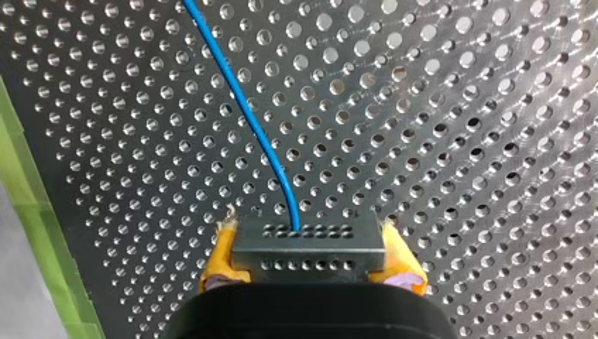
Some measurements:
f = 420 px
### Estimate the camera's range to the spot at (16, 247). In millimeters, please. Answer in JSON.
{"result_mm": 396}

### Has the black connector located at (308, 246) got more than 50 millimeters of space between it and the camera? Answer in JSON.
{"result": true}

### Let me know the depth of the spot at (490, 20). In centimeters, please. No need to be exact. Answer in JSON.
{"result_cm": 25}

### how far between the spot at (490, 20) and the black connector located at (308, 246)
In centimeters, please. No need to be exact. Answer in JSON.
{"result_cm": 20}

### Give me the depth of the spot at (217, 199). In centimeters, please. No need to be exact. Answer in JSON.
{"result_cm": 33}

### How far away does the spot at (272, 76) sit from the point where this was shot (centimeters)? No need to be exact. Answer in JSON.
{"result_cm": 28}

